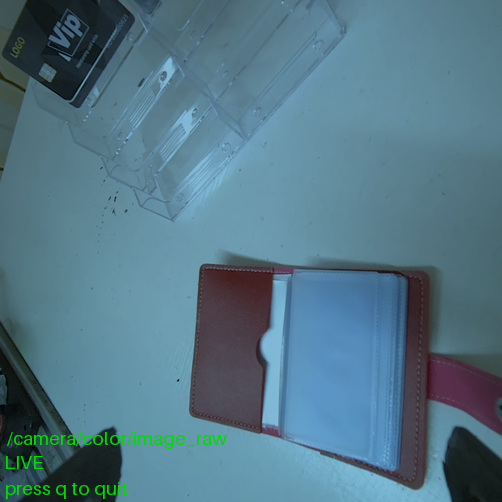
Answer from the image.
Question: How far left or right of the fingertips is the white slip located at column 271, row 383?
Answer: 0.005 meters to the left

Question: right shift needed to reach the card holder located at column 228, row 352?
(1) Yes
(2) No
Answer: 2

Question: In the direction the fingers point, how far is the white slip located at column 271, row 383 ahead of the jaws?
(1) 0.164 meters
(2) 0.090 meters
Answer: 2

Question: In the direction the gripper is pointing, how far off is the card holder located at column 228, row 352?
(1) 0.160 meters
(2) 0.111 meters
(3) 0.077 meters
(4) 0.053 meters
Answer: 2

